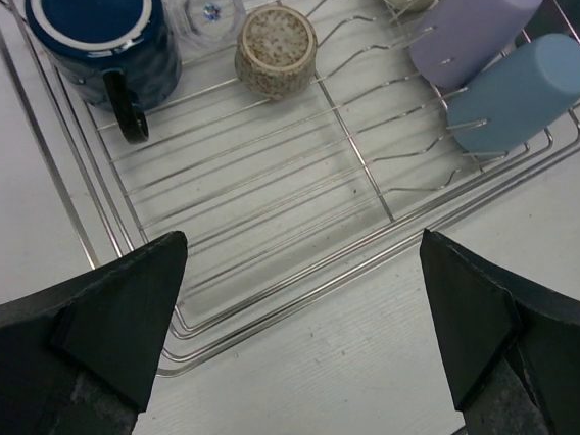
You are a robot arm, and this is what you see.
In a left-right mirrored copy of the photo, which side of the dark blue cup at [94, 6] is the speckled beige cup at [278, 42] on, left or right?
left
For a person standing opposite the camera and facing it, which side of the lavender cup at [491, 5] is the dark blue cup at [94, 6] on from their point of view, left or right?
right
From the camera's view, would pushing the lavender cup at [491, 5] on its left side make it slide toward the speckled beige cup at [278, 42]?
no
